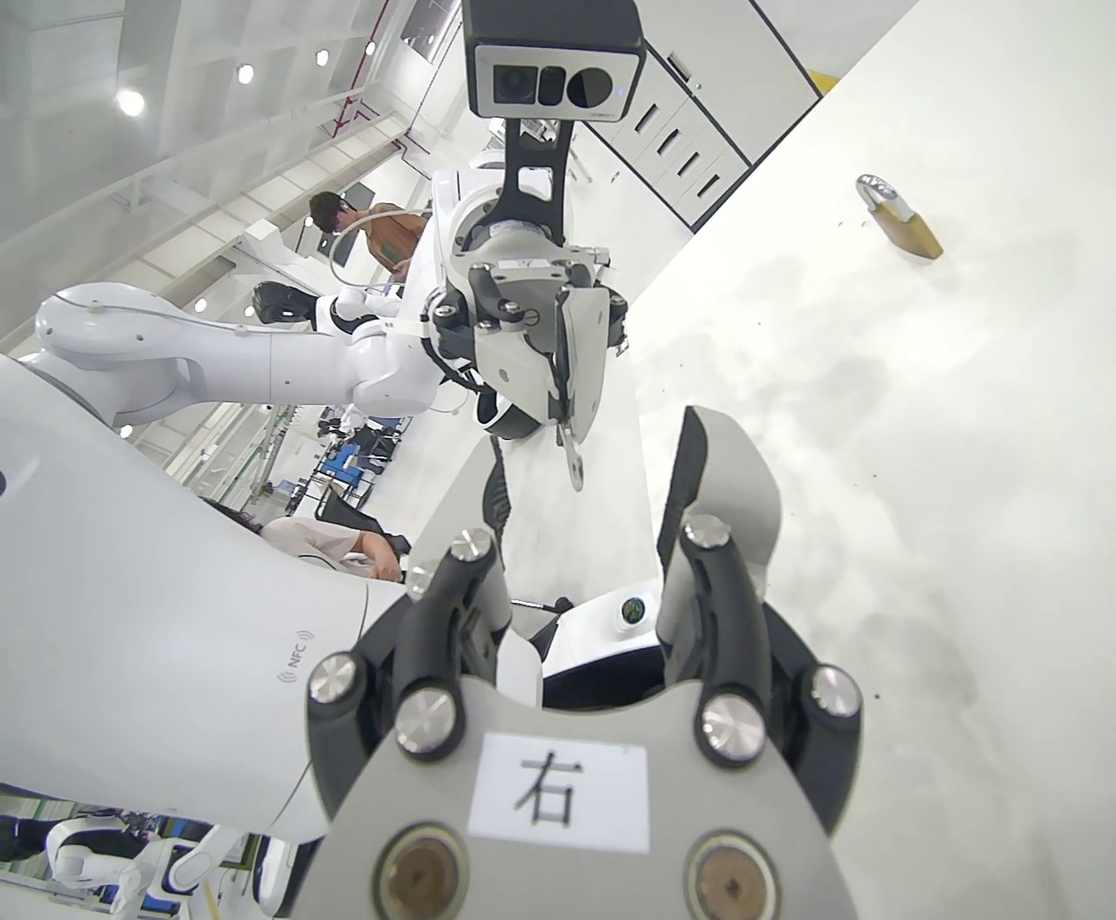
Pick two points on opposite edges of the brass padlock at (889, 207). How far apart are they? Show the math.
Physical size ≈ 6.8 cm
Endpoints: (863, 174), (930, 260)
Apparent size = √((930 - 863)² + (260 - 174)²) = 109 px
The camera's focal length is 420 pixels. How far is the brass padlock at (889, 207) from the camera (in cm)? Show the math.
Depth = focal length · physical size / apparent size = 420 · 6.8 / 109 = 26.2 cm
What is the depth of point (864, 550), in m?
0.214
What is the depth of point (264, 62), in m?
3.849
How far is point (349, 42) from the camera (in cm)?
475.5
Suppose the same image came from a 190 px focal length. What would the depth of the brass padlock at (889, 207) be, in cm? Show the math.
Depth = focal length · physical size / apparent size = 190 · 6.8 / 109 = 11.9 cm
